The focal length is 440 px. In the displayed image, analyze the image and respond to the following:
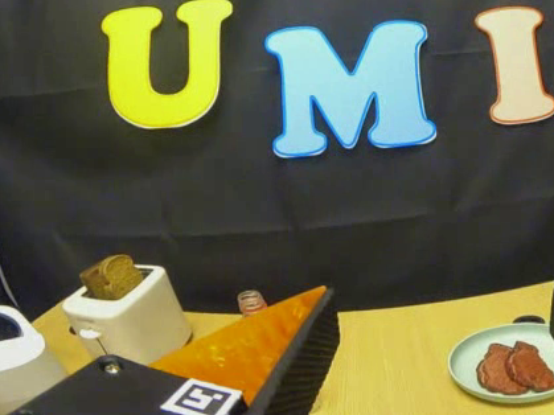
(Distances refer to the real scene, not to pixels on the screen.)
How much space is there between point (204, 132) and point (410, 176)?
446mm

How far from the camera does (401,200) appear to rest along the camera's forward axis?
83.8 cm

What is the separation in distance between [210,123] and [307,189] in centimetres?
25.7

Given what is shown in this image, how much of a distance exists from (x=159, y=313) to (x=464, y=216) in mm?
629

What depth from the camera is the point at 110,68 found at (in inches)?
35.95

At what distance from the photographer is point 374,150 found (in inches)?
32.78

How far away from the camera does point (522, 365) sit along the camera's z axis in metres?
0.46

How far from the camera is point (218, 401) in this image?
0.286ft

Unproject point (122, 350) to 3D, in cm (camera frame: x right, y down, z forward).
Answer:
(-25.8, 25.5, 59.4)

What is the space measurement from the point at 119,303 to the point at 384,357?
1.342 ft

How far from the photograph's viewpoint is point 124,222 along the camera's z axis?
98.3cm

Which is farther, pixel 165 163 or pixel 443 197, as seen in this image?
pixel 165 163

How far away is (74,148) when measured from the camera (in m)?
0.97

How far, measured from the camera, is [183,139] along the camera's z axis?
0.91 m

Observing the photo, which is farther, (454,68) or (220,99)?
(220,99)

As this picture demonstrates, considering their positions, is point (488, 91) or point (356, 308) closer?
point (488, 91)

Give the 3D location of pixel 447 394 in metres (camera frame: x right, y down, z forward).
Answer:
(0.193, 0.297, 0.495)

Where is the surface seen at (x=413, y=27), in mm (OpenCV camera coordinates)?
(268, -423, 777)

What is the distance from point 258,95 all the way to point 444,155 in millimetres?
410

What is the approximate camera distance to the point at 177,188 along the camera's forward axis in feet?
3.07

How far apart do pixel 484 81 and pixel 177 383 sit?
0.87m
